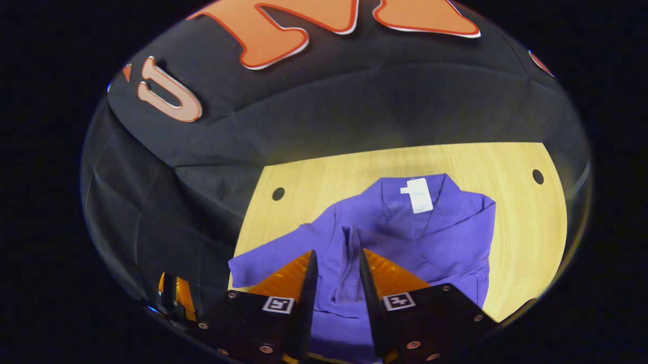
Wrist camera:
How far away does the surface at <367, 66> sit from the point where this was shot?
7.9 inches.
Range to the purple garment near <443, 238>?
11.0 inches.
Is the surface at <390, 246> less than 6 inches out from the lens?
No.
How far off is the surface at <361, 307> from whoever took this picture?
10.1 inches.
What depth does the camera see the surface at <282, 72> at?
8.8 inches.
